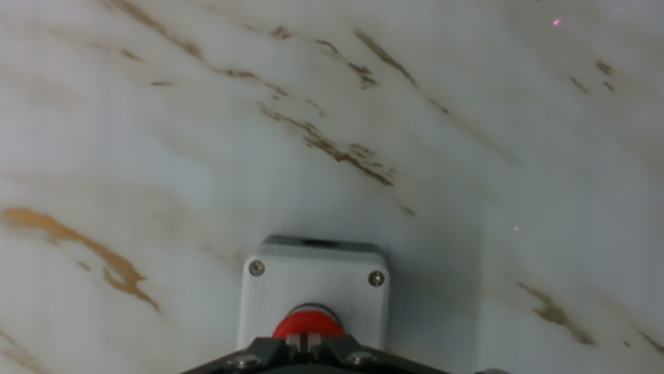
Point to a square light-grey box. (Use can't see it if it's out of view.)

(314, 275)

Where in the image do you see the marble-patterned tabletop, and how far from the camera (in centimeters)? (Use can't see it if it's out of view.)

(525, 143), 34.1cm

Is the spot at pixel (657, 331) more distant from the camera than 20cm? (Y/N)

Y

Locate the button and estimate the distance from the camera (centimeters). (Use can't see it if it's out of view.)

(310, 323), 23.4cm

